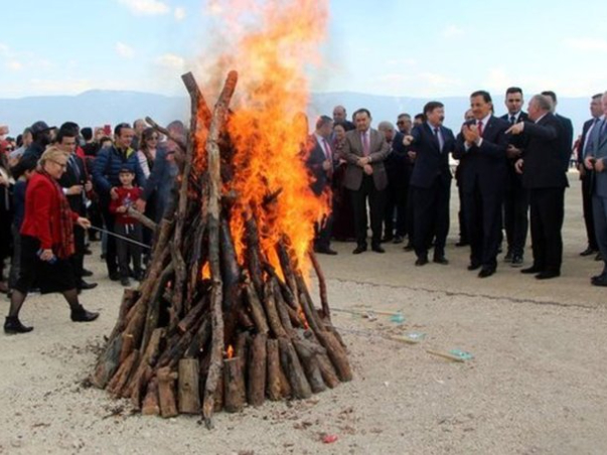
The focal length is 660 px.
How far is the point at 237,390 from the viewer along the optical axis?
5150 millimetres

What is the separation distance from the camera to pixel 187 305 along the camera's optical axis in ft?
18.6

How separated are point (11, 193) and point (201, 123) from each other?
189 inches

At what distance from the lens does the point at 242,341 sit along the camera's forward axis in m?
5.42

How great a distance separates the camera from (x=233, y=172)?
5.99 m

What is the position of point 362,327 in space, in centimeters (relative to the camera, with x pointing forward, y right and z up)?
(747, 66, -112)

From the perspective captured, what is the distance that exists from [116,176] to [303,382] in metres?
5.96

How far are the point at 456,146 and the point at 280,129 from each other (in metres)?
5.15

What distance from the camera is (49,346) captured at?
6837mm

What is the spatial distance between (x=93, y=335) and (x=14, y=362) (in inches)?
40.9

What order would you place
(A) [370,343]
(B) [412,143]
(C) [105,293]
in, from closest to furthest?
(A) [370,343]
(C) [105,293]
(B) [412,143]

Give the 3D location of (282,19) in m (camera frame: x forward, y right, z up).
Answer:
(6.14, -0.20, 1.92)

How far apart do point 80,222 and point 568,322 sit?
574cm

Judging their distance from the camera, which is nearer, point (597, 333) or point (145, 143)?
point (597, 333)

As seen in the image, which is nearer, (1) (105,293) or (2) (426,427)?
(2) (426,427)

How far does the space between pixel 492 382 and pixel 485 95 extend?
559 cm

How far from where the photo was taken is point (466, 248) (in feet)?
41.5

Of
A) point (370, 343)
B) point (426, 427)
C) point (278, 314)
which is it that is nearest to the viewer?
point (426, 427)

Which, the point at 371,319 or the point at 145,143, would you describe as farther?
the point at 145,143

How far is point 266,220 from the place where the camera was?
6.14 metres

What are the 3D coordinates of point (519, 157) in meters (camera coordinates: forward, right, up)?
(10.47, 3.35, 1.09)

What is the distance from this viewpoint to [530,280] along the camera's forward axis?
959 cm

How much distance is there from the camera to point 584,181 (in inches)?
434
